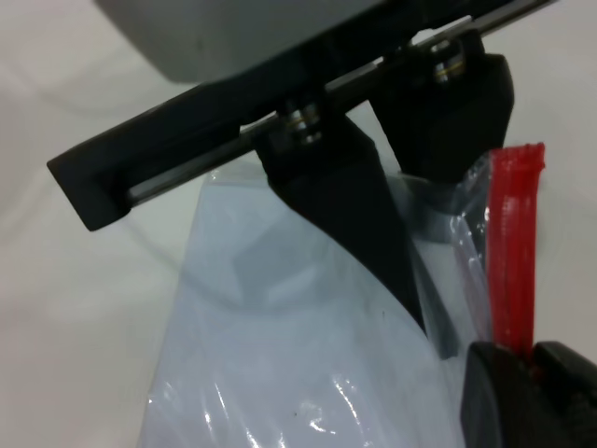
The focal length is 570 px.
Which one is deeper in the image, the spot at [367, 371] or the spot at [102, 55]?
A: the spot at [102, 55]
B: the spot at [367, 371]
A
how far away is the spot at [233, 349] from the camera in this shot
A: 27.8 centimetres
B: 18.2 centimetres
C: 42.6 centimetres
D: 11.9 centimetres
A
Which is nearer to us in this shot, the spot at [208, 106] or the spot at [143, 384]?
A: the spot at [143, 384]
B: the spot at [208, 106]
B
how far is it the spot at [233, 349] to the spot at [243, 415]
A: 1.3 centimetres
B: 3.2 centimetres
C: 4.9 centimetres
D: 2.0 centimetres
B
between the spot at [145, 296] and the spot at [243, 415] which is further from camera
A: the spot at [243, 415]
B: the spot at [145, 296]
B
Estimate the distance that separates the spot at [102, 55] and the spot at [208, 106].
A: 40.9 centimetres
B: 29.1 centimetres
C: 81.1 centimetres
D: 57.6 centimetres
B
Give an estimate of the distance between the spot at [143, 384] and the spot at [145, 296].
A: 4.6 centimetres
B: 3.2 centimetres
A
